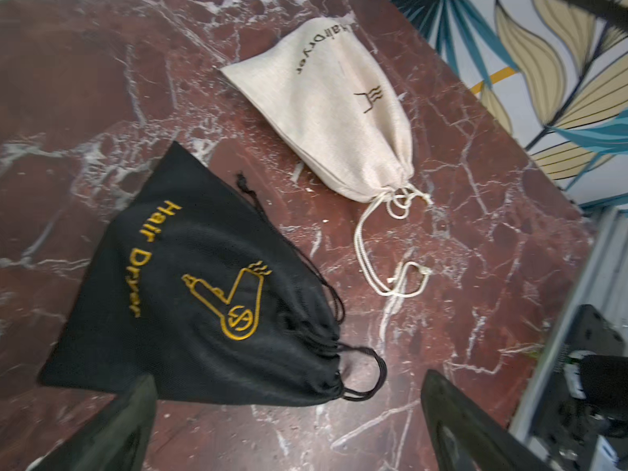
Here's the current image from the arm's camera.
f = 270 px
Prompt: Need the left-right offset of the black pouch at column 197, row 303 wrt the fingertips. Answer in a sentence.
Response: The lateral move that lines the hand up with the black pouch at column 197, row 303 is 6.8cm left.

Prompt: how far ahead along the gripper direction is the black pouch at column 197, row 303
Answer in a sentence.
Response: The forward distance from the fingertips along the gripper's axis to the black pouch at column 197, row 303 is 9.4cm.

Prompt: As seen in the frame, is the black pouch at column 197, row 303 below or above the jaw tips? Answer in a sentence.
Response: In the frame, the black pouch at column 197, row 303 is above the jaw tips.

